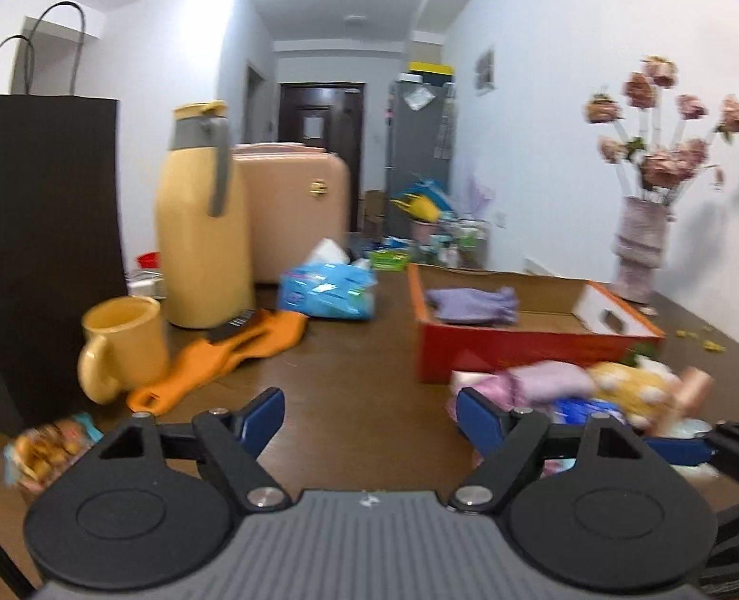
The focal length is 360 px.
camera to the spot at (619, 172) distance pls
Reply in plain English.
The depth is 94.5cm.
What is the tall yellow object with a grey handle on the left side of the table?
A thermos jug
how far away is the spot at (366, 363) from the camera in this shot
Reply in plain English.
Close to 41.3cm.
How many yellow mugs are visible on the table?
There is one yellow mug on the table.
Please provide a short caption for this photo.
A cluttered tabletop in a home
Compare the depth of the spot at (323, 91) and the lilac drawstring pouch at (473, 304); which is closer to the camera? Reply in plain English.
the lilac drawstring pouch at (473, 304)
